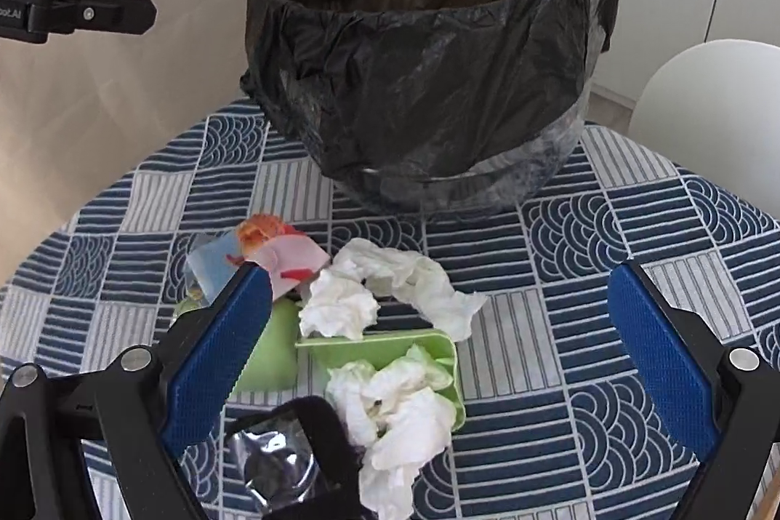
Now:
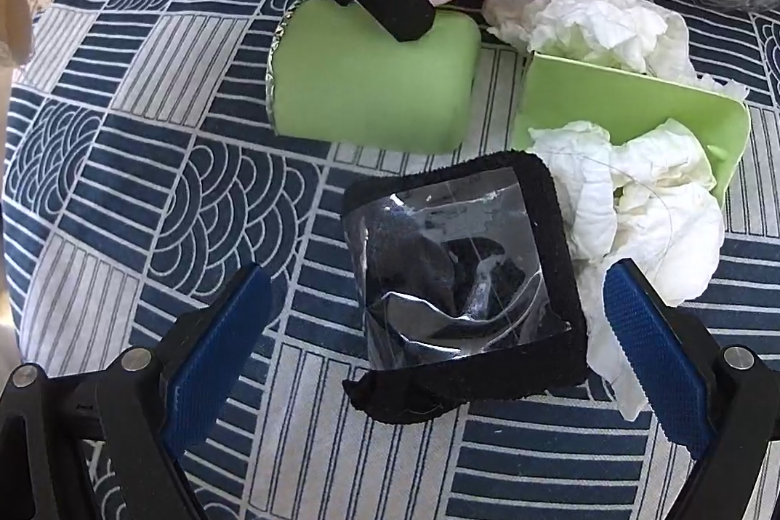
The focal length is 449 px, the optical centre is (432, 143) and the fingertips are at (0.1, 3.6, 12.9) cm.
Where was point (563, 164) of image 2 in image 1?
[339, 393]
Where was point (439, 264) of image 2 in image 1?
[269, 464]
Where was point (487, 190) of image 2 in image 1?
[285, 423]
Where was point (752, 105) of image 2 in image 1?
[511, 292]
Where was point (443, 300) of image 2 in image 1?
[274, 479]
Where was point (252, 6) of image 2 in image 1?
[155, 296]
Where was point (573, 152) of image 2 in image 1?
[342, 386]
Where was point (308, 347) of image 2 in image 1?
[235, 511]
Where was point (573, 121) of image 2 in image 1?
[347, 363]
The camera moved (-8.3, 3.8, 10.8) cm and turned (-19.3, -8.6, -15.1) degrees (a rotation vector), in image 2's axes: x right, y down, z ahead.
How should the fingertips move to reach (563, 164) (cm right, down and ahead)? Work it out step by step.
In image 1: (339, 393)
Lens distortion: too large to triangulate
Depth by eye ≈ 14.3 cm
Right of the camera = (x − centre x) × depth ÷ focal length = (563 − 432) × 14.3 ÷ 449 = 4.2 cm
Down from the camera = (y − centre y) × depth ÷ focal length = (164 − 143) × 14.3 ÷ 449 = 0.7 cm
From the fingertips = (right, down, depth) − fingertips = (4.2, 0.7, 14.3) − (0.1, 3.6, 12.9) = (4.1, -2.9, 1.4) cm
If I closed now, would that point be between the fingertips? no
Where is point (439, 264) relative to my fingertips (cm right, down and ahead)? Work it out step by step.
In image 1: (269, 464)
Lens distortion: too large to triangulate
Depth by eye ≈ 11.3 cm
Right of the camera = (x − centre x) × depth ÷ focal length = (439 − 432) × 11.3 ÷ 449 = 0.2 cm
Down from the camera = (y − centre y) × depth ÷ focal length = (264 − 143) × 11.3 ÷ 449 = 3.0 cm
From the fingertips = (right, down, depth) − fingertips = (0.2, 3.0, 11.3) − (0.1, 3.6, 12.9) = (0.1, -0.6, -1.6) cm
If I closed now, would that point be between the fingertips? yes
